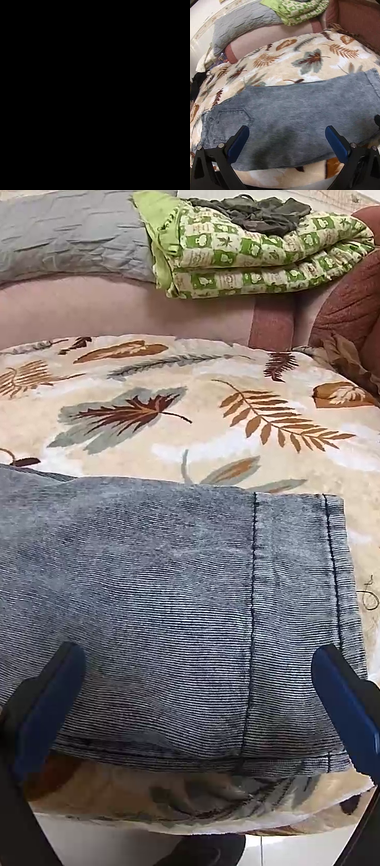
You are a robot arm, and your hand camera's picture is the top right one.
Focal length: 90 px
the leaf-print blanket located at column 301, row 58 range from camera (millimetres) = 335
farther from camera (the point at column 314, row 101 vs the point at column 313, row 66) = point at column 313, row 66
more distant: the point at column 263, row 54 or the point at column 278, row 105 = point at column 263, row 54
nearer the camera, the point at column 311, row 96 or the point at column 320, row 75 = point at column 311, row 96
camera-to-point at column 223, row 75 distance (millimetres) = 510
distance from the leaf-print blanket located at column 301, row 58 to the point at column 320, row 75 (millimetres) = 125
